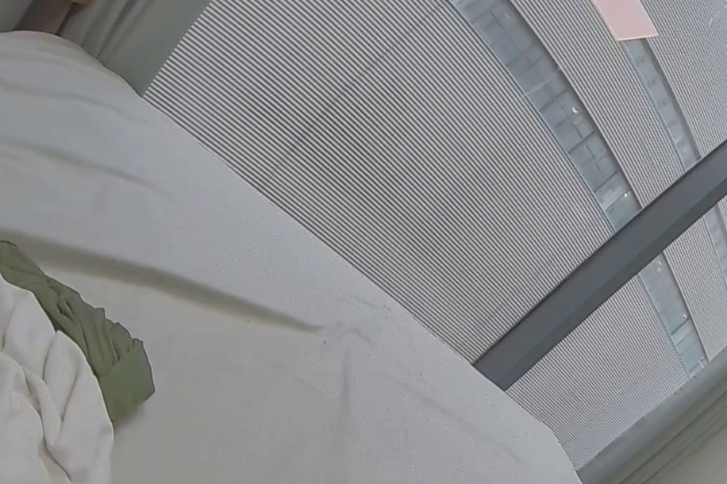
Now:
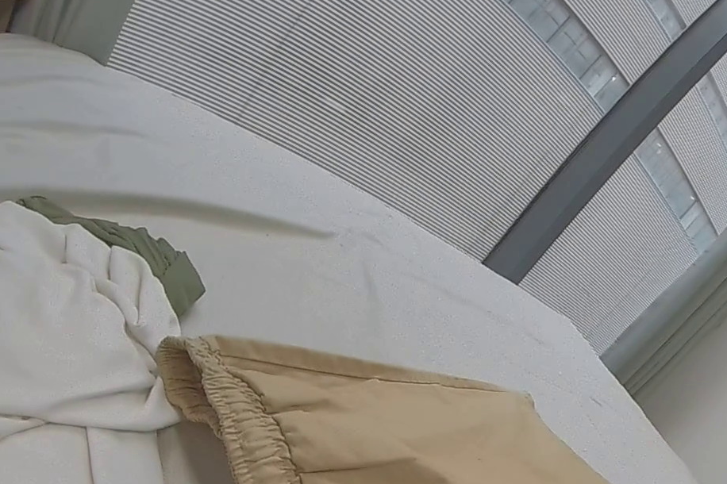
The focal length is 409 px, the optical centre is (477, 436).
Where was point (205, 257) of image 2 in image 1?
[169, 345]
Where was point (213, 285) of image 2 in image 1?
[165, 384]
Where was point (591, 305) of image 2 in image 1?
[577, 414]
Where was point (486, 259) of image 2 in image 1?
[479, 361]
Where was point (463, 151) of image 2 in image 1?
[472, 252]
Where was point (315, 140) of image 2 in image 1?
[330, 217]
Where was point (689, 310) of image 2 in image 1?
[673, 431]
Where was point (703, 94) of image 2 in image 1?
[707, 220]
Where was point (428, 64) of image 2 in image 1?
[452, 162]
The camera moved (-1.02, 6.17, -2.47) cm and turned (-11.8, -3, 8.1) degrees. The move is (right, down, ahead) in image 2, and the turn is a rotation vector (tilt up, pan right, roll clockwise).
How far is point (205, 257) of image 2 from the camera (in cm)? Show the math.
Match in image 1: (169, 345)
Lens distortion: too large to triangulate
Depth by eye ≈ 31.7 cm
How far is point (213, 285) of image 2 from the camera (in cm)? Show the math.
Match in image 1: (165, 384)
Lens distortion: too large to triangulate
Depth by eye ≈ 30.0 cm
